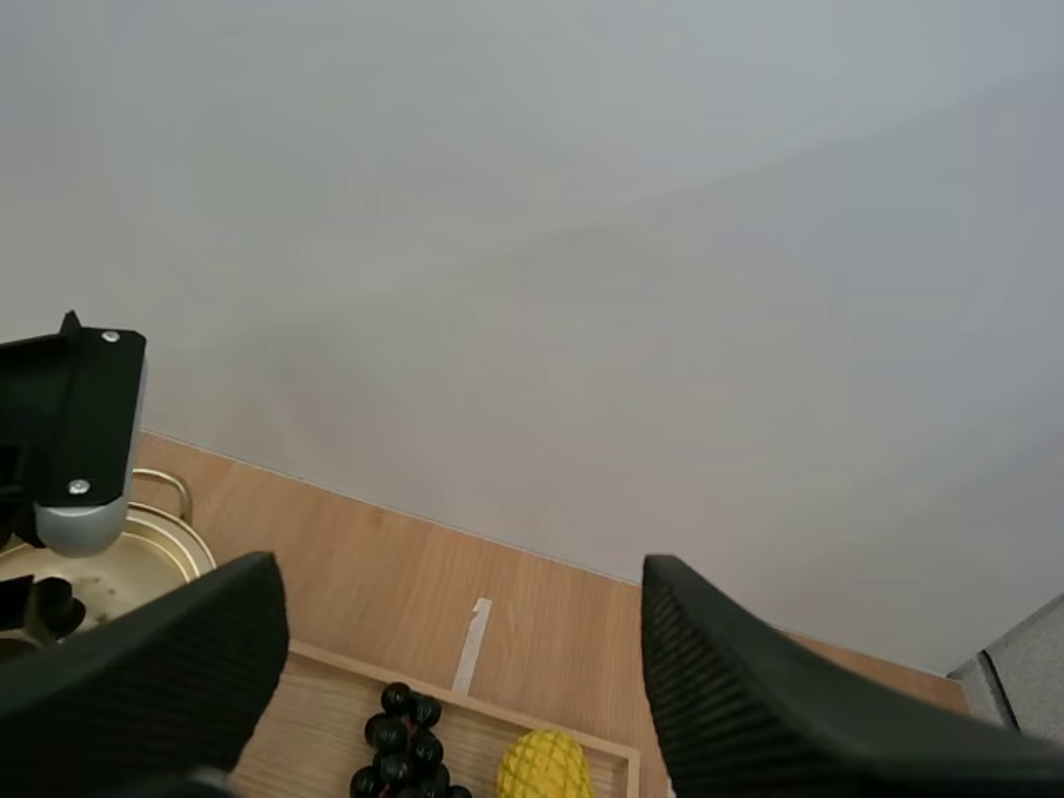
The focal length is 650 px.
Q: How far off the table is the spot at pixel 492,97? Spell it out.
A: Thirty-six centimetres.
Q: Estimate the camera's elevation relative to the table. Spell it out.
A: Forty-six centimetres.
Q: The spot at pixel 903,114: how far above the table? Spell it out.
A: Forty centimetres.
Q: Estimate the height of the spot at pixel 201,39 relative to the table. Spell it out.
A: Thirty-four centimetres.
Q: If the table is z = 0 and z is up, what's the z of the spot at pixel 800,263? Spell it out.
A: Thirty-two centimetres.
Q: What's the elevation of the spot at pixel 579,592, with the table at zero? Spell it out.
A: Zero centimetres.
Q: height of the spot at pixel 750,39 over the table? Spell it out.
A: Forty-one centimetres.
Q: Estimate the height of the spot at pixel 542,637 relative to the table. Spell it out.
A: Zero centimetres.
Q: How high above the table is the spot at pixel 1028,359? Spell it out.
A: Thirty-one centimetres.
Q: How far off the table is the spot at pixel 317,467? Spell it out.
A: Two centimetres.
